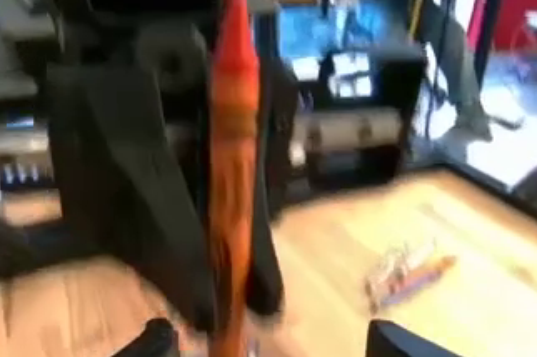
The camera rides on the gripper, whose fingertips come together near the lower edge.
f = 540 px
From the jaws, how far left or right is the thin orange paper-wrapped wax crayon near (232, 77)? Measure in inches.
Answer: left by 0.4 in
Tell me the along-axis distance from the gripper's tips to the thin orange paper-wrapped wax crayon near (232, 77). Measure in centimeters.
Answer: 0.5 cm
